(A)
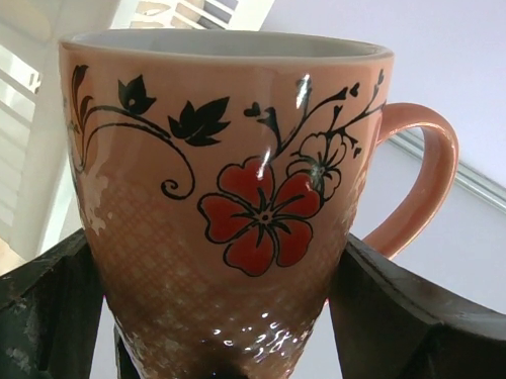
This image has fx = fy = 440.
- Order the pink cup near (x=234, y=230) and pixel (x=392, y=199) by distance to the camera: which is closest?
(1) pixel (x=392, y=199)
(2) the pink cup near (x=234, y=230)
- 2
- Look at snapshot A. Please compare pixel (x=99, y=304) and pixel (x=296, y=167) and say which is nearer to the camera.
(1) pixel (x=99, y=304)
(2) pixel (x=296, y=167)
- 2
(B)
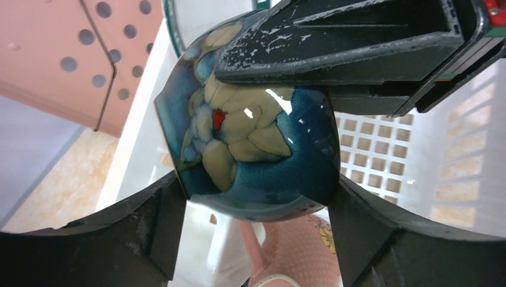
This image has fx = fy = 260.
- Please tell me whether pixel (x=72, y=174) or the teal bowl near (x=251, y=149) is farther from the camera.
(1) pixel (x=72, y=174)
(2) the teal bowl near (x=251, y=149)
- 1
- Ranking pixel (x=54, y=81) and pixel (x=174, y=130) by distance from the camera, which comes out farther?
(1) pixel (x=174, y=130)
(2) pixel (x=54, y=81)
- 2
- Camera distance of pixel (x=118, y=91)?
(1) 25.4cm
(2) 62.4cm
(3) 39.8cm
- 3
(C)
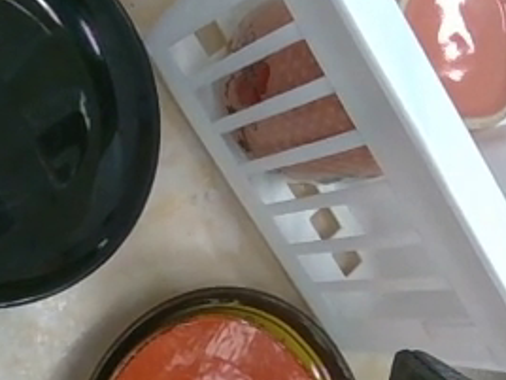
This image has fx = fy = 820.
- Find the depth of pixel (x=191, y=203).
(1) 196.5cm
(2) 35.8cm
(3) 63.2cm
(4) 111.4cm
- 2
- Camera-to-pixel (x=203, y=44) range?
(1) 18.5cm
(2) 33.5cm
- 2
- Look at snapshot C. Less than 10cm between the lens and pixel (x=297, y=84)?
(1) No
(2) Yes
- 1
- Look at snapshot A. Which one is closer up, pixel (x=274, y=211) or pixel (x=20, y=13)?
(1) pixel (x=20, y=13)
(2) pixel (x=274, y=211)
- 2
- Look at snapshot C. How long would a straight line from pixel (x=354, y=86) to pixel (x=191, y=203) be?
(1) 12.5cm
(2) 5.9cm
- 1
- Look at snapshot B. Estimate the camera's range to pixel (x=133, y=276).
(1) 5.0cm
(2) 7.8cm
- 2
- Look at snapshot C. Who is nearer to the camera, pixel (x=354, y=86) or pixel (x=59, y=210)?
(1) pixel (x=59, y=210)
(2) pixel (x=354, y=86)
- 2
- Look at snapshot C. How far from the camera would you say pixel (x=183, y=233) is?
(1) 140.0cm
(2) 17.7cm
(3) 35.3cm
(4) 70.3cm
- 3
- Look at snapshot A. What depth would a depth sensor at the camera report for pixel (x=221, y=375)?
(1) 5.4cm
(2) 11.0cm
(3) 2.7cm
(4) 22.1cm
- 2
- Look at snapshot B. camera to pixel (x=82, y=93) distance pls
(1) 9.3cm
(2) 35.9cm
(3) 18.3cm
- 2
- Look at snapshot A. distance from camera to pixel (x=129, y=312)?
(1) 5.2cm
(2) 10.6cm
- 2
